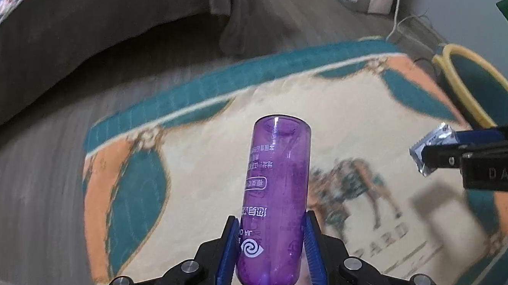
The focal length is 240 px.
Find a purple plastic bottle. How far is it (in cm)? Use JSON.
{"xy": [274, 201], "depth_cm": 10.5}
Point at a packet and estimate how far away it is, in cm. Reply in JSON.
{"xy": [438, 136], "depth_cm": 17.1}
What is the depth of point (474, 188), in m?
0.095
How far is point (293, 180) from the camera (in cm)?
11.1
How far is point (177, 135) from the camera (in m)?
0.247
